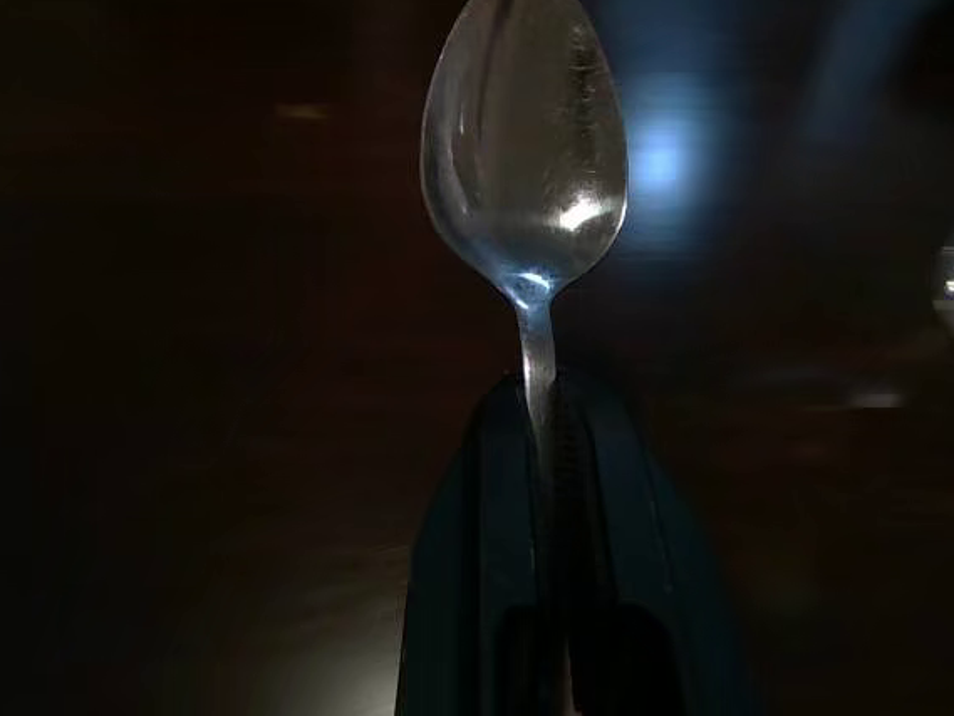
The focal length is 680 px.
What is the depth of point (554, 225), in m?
0.119
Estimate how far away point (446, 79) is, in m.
0.122
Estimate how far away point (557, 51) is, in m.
0.121
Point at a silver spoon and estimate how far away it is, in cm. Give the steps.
Position in the image: (523, 138)
Endpoints: (440, 233), (617, 233)
Size in pixels = 617 - 440 = 177 px
True size ≈ 3.2 cm
Depth = focal length · true size / size in pixels = 680 · 3.2 / 177 = 12.3 cm
